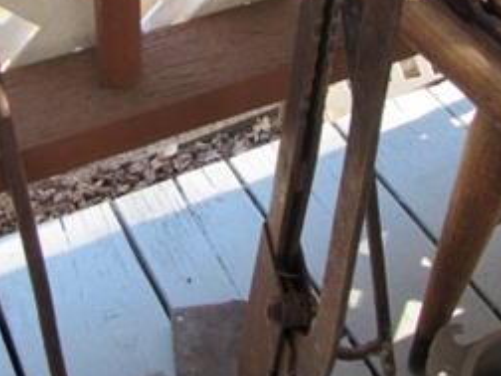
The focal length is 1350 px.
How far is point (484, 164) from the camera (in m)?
1.41
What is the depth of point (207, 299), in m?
1.64
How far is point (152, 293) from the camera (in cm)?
164.9
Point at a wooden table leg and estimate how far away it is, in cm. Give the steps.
Location: (466, 227)
Opposite edges: (418, 369), (498, 130)
Size in pixels = sqrt((498 - 418)^2 + (369 - 130)^2) = 252 px
Real size: about 26.8 cm
Distance = focal length * real size / size in pixels = 1350 * 26.8 / 252 = 143.6 cm
